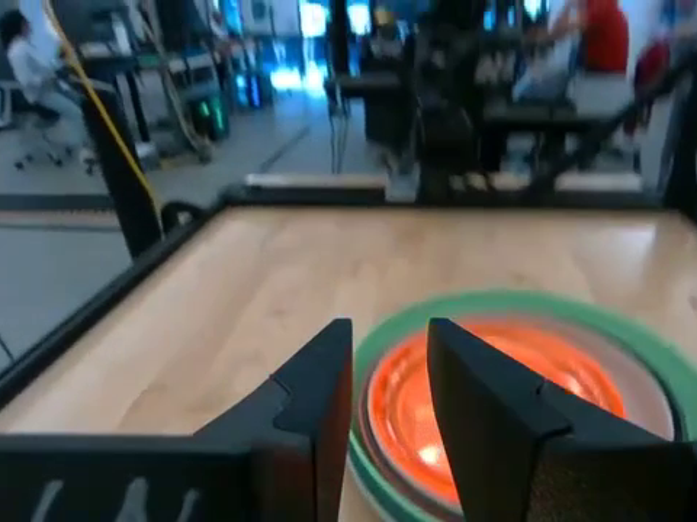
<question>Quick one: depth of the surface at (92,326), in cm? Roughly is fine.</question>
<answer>The camera is 51 centimetres from the surface at (92,326).</answer>
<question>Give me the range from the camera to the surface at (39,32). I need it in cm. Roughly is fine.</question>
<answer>Close to 413 centimetres.</answer>
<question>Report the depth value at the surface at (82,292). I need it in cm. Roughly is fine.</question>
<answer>It's 247 centimetres away.</answer>
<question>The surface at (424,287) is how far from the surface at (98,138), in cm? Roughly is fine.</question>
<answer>Roughly 123 centimetres in a straight line.</answer>
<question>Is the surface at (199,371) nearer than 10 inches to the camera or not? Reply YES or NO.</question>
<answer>NO</answer>
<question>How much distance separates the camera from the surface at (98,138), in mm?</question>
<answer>Its depth is about 1373 millimetres.</answer>
